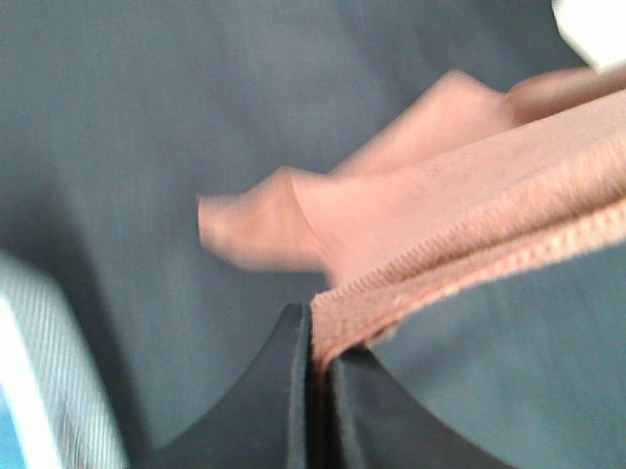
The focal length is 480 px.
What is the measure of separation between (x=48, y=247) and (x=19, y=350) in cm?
20.1

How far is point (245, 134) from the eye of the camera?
1.764 feet

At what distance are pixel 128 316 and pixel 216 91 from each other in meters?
0.262

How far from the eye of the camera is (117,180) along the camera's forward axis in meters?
0.518

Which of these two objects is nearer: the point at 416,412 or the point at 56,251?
the point at 416,412

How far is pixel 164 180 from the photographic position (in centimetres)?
51.9

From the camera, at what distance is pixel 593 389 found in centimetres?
46.1

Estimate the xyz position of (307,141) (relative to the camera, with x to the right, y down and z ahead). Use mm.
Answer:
(-4, -80, 536)

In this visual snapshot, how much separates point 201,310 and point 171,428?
10.8cm

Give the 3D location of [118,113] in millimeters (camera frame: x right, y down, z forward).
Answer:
(-214, -111, 541)

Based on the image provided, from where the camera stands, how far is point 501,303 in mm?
484

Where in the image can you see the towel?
(460, 244)

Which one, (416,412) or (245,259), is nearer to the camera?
(416,412)

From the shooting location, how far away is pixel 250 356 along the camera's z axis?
1.526ft

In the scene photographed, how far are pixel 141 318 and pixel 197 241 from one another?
0.091 meters

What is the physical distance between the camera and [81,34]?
1.874 feet

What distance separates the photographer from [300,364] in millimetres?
89
